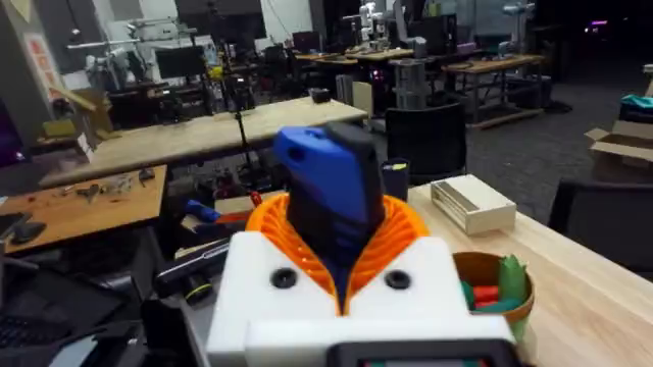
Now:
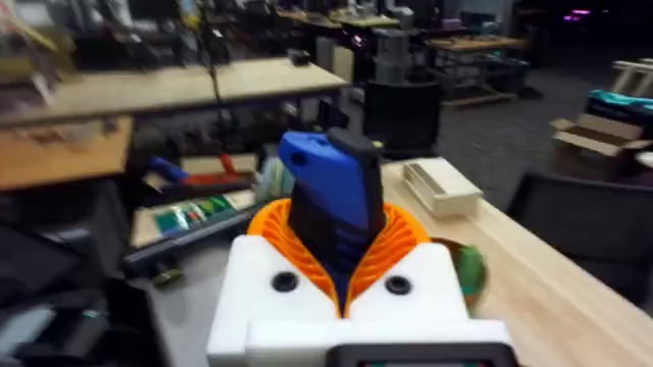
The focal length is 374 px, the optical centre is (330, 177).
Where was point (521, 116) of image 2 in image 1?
[551, 131]
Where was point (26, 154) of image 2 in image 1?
[71, 208]
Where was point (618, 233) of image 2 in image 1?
out of view
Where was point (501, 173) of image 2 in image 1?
[537, 190]
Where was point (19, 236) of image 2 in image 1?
[66, 281]
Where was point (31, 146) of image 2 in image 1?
[77, 200]
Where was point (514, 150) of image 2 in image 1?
[548, 165]
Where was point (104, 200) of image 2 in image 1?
[146, 247]
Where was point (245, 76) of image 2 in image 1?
[269, 118]
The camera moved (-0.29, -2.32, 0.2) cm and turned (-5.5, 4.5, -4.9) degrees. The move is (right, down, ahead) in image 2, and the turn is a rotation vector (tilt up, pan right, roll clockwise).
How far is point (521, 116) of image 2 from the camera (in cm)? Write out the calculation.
Same point in image 1: (551, 131)
Lens distortion: small
Without the rotation = (551, 131) rotated by (5.5, -4.5, 4.9) degrees = (520, 114)
Parallax in y = 114 − 116 = -2 px, too small to triangulate
Estimated depth ≈ 395.8 cm
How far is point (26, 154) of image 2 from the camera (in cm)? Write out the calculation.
Same point in image 1: (71, 208)
Lens distortion: small
Without the rotation = (71, 208) rotated by (5.5, -4.5, 4.9) degrees = (25, 148)
Parallax in y = 148 − 154 = -6 px, too small to triangulate
Estimated depth ≈ 146.1 cm
